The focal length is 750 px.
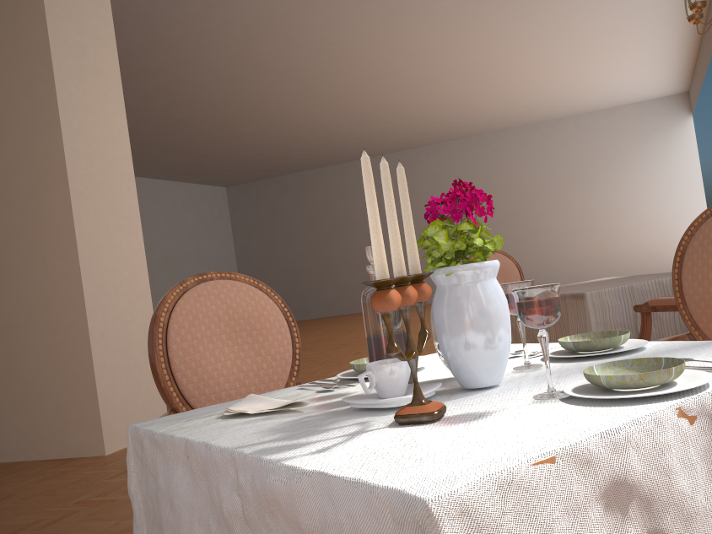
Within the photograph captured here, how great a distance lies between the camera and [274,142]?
1585 cm

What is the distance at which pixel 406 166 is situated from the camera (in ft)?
63.1

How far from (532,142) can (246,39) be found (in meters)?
10.4

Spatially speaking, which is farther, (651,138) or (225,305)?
(651,138)

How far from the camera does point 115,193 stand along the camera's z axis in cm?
517

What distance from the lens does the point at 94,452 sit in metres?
4.77

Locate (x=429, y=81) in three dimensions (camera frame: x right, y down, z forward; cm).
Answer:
(125, -313, 1255)

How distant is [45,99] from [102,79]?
51cm

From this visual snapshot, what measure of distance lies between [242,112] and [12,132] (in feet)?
26.9

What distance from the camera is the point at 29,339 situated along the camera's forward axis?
16.2 ft

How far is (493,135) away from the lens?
60.2 ft

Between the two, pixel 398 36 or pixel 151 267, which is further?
pixel 151 267

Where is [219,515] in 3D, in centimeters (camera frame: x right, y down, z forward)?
(-17, 31, 94)

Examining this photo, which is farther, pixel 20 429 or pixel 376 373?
pixel 20 429

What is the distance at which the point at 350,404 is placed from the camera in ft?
3.40

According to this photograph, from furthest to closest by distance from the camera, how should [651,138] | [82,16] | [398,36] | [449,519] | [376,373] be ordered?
[651,138] > [398,36] > [82,16] > [376,373] > [449,519]

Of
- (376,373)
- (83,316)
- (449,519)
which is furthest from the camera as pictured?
(83,316)

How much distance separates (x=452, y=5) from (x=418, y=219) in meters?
10.3

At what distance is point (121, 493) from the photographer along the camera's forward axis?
3.67 m

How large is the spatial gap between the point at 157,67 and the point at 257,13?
6.90ft

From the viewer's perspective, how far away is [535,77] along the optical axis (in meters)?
13.3

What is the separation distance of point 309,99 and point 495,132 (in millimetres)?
7132

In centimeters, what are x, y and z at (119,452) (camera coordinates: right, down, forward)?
(-149, 117, 477)
